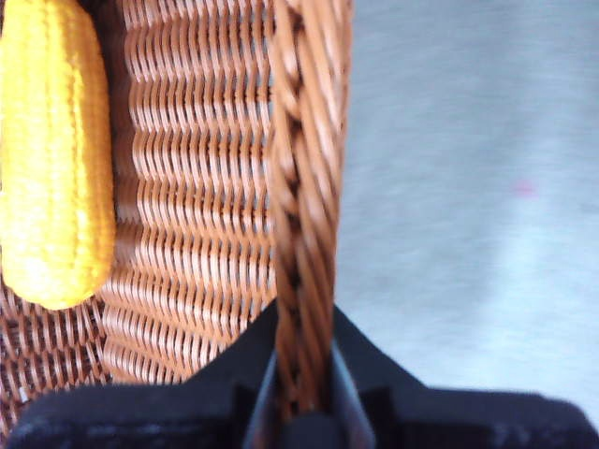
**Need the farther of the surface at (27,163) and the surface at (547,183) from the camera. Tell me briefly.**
The surface at (547,183) is deeper.

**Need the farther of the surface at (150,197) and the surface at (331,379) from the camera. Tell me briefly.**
The surface at (150,197) is deeper.

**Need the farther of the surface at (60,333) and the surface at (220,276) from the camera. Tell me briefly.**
The surface at (60,333) is deeper.

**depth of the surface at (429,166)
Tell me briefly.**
Roughly 25.7 centimetres.

